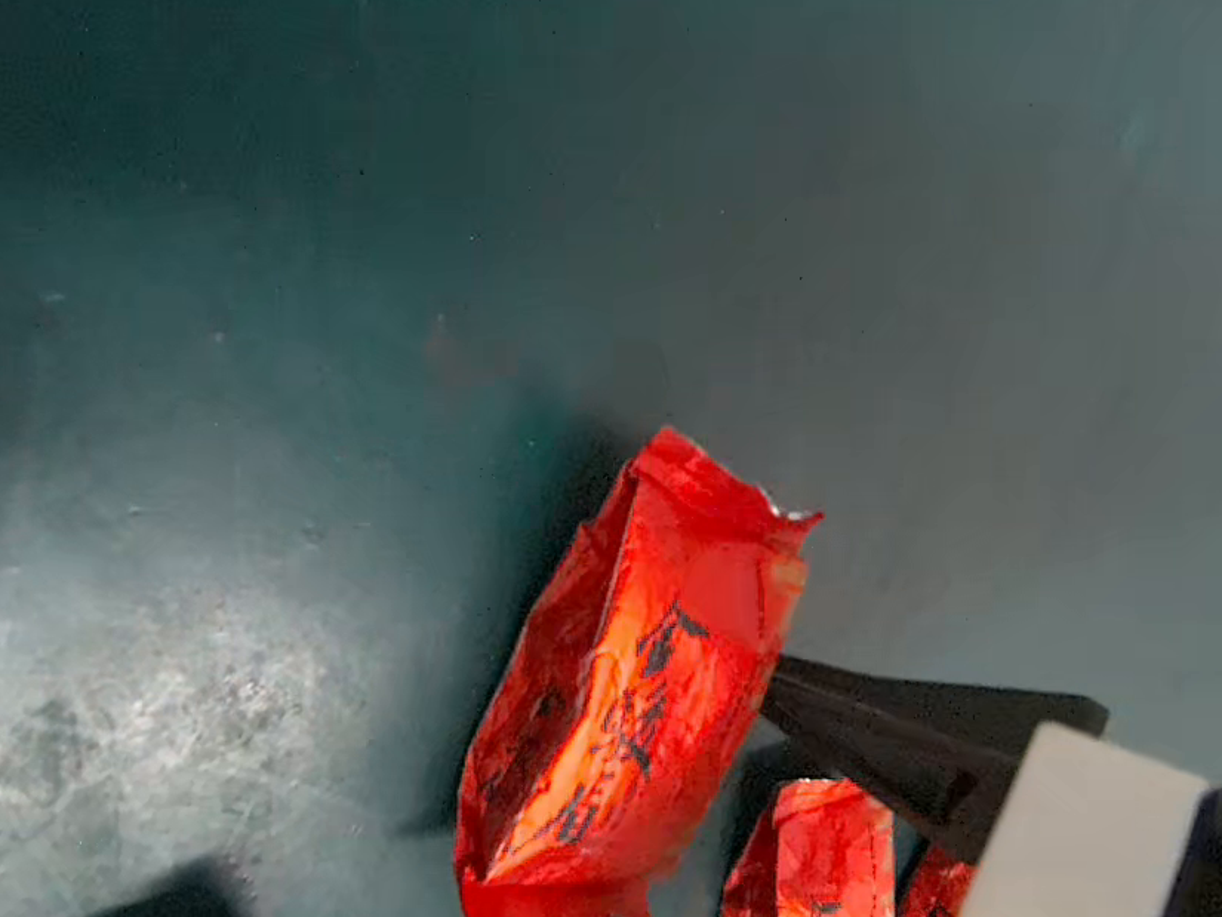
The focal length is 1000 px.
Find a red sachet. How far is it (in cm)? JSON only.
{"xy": [628, 698], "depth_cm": 18.2}
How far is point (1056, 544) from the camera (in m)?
0.352
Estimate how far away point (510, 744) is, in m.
0.188
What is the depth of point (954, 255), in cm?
26.0
